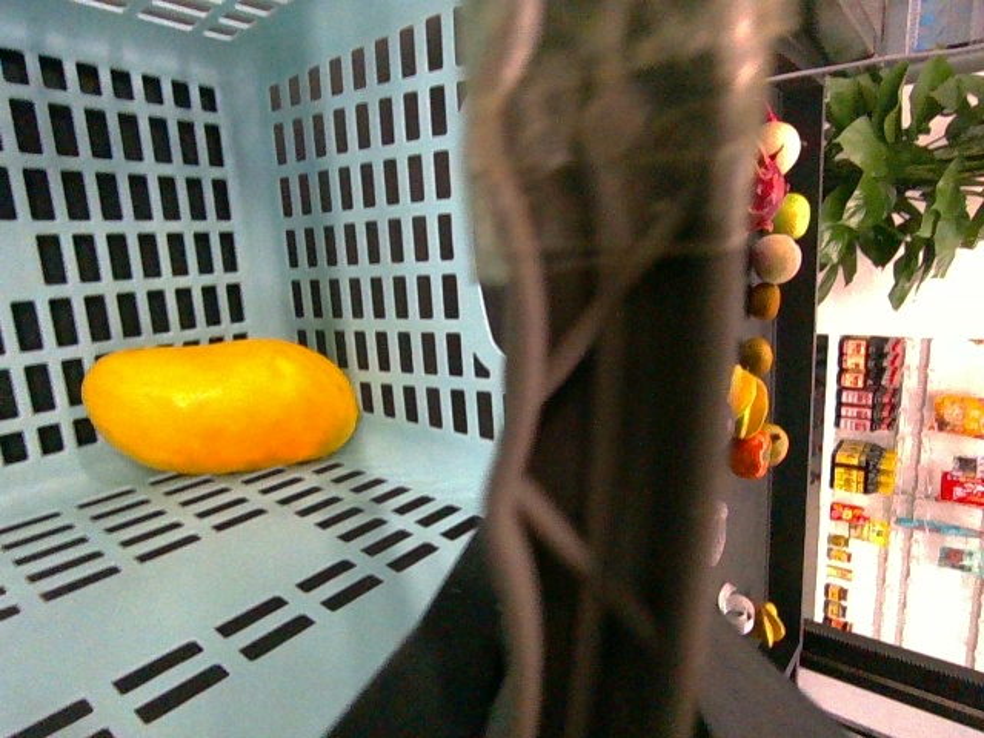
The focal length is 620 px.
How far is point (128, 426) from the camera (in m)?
0.267
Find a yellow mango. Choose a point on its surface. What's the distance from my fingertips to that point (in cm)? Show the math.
Where the fingertips would meet: at (553, 488), depth ≈ 10.2 cm
Yellow mango: at (214, 402), depth ≈ 27.6 cm
Forward = object depth - fingertip depth = 27.6 - 10.2 = 17.4 cm
Right of the fingertips ≈ -13.5 cm
Down from the fingertips ≈ -0.7 cm
Distance = √(forward² + right² + down²) = √(17.4² + (-13.5)² + (-0.7)²) = 22.0 cm
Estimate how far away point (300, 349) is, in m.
0.308
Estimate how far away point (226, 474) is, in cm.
29.0
